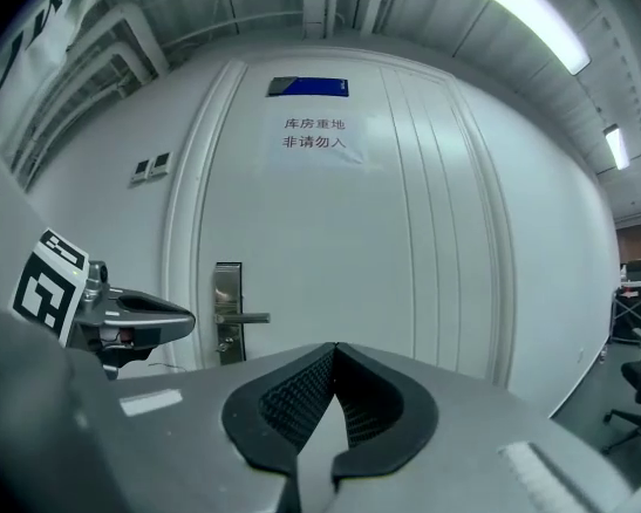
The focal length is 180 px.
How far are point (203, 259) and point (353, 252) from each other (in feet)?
1.243

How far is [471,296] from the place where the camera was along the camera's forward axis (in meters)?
0.394

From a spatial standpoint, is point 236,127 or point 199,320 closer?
point 199,320

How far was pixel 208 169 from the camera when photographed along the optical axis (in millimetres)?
455

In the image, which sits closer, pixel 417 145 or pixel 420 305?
pixel 420 305

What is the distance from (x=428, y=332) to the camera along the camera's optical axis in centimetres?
38.6

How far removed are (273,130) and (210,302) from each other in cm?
50.7

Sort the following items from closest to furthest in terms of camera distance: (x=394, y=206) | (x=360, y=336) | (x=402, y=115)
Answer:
(x=360, y=336), (x=394, y=206), (x=402, y=115)

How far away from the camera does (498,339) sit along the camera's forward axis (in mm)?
368

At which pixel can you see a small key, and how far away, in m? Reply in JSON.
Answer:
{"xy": [225, 344], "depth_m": 0.381}

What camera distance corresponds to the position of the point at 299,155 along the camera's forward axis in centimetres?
45.2

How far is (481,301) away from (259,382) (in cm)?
59.8

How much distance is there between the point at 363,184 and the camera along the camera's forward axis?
44.1cm

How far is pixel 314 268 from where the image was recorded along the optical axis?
1.353ft

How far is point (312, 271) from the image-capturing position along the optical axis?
0.412 m

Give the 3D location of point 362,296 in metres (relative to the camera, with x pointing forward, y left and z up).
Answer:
(0.402, -0.099, -0.096)

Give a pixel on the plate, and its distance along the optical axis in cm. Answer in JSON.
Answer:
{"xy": [227, 308], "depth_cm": 39.2}

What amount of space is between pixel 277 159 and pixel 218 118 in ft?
1.003

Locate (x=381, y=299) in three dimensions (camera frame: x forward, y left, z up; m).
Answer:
(0.401, -0.145, -0.103)
